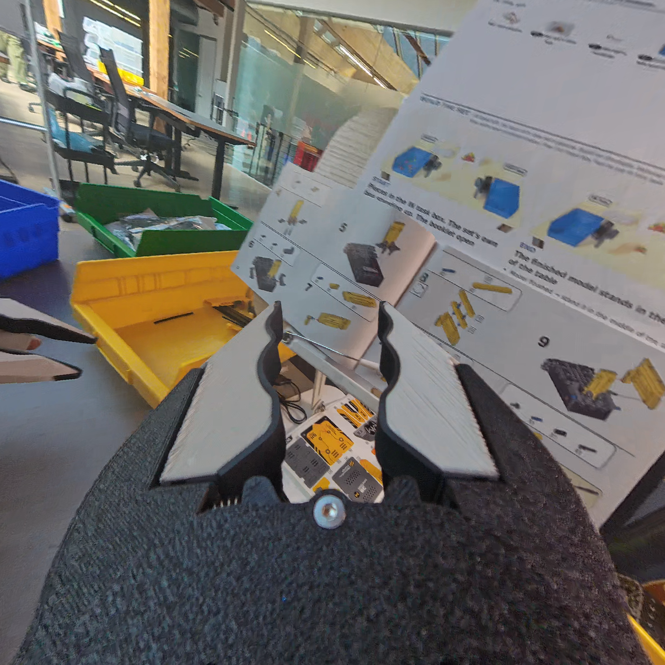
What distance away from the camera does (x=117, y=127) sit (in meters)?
2.814

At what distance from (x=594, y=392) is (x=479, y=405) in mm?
170

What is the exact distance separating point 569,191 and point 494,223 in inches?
2.01

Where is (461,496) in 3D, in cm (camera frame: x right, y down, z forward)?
(2.7, 3.4, 5.8)

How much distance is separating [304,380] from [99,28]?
6247 mm

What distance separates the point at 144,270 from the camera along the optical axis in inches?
15.65

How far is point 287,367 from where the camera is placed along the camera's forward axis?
46.1cm

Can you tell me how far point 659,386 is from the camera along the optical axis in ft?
0.573

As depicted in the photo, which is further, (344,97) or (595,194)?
(344,97)

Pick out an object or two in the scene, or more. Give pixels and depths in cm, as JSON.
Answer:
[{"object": "open instruction booklet", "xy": [360, 269], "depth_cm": 22.5}, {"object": "sticker sheet", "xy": [334, 446], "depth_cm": 35.6}]

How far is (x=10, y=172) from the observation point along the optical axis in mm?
2156

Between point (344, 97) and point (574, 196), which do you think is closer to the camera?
point (574, 196)

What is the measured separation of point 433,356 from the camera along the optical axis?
0.098 m

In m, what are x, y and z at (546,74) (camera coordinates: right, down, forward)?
(0.166, -0.200, 0.216)

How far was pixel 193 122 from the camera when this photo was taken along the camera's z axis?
2.588 m

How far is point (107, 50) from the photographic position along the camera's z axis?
2351 mm

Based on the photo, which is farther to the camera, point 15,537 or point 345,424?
point 345,424

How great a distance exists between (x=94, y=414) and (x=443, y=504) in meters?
0.372
